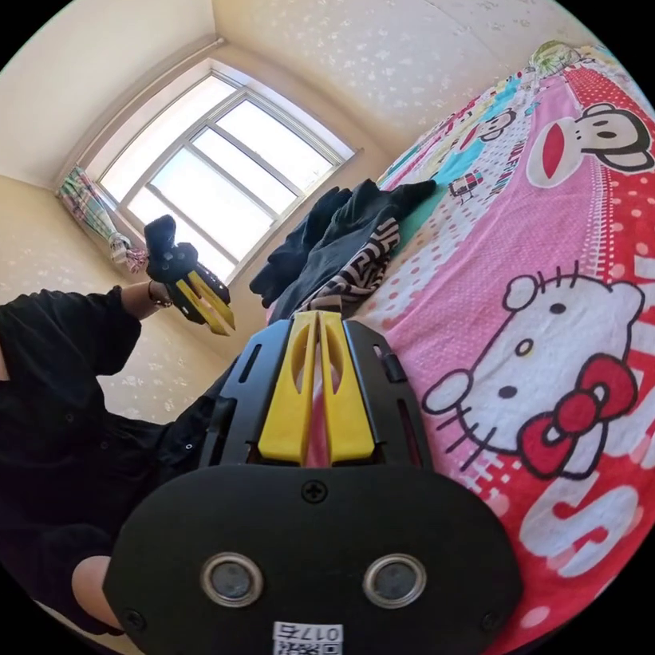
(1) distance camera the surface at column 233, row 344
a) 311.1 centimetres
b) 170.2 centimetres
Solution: b)
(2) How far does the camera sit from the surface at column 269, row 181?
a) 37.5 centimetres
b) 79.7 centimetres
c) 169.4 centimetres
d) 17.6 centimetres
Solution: c)
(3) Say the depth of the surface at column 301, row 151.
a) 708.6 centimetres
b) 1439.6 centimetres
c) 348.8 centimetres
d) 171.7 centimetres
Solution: d)
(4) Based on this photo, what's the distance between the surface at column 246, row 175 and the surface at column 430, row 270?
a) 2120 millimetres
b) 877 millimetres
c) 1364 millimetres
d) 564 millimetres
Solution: a)
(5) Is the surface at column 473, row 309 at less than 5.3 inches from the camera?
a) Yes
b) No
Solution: a)
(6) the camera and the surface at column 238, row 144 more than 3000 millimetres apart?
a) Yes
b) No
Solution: b)
